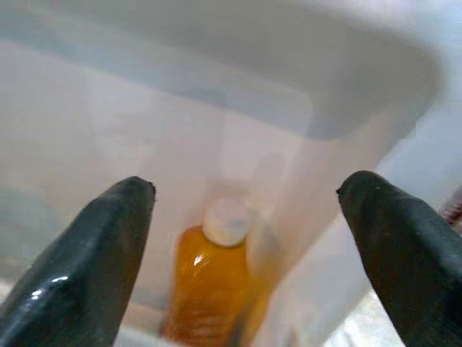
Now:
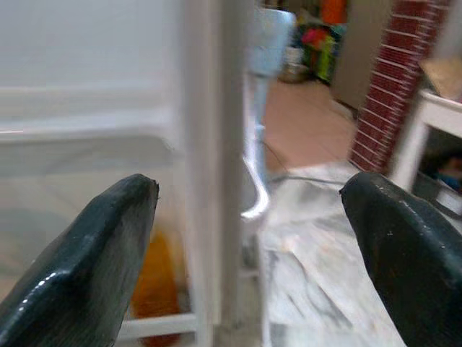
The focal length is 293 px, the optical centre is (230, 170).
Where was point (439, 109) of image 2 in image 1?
out of view
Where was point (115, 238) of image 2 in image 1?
on the gripper
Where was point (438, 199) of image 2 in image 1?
out of view
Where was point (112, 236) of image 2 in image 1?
on the gripper
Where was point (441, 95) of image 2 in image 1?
out of view
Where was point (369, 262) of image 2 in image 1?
on the gripper
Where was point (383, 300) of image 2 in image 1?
on the gripper
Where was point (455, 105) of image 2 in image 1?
out of view
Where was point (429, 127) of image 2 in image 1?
out of view
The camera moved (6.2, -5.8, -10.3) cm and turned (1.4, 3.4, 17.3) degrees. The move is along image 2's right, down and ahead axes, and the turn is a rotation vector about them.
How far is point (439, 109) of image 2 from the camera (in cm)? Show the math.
Same point in image 1: out of view, so can't triangulate
Depth ≈ 97.0 cm
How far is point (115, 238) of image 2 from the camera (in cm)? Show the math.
Same point in image 1: it moves with the camera, so can't triangulate
Depth ≈ 6.8 cm
